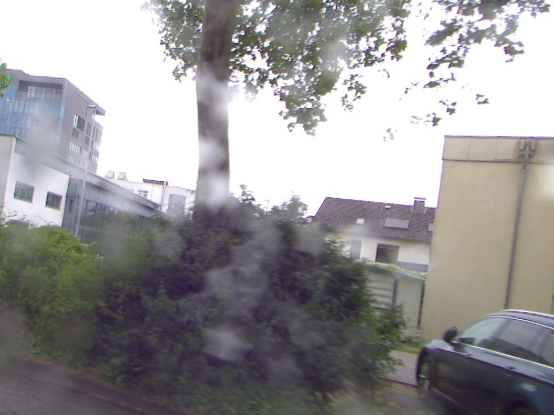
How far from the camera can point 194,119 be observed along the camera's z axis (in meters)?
7.87

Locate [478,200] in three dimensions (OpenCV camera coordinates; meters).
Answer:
(6.96, -0.18, 21.52)

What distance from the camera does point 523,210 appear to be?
2101 cm

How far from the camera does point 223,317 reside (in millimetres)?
5919

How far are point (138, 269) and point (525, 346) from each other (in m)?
4.14

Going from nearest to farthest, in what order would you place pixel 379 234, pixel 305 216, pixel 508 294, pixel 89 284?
pixel 89 284, pixel 305 216, pixel 508 294, pixel 379 234

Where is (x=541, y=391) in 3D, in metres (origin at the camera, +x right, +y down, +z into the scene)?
(2.24, 1.54, 5.24)

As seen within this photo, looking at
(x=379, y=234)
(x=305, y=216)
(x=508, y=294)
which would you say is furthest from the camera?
(x=379, y=234)

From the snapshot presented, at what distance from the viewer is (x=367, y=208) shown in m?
60.4

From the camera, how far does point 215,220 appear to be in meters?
7.45

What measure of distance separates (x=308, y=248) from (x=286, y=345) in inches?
47.0

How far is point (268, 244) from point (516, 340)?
8.96 ft

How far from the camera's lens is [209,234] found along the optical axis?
6.92 metres

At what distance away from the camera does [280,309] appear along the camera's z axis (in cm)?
658

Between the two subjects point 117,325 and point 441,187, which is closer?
point 117,325

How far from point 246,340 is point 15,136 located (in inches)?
1824

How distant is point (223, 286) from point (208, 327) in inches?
34.3

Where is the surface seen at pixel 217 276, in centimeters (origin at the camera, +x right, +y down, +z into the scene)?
(-72, 79, 665)

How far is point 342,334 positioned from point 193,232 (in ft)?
7.21

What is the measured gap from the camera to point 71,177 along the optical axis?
190 feet

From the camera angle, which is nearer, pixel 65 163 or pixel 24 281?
pixel 24 281

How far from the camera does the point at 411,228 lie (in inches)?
2210

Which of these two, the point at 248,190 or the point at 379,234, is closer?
the point at 248,190
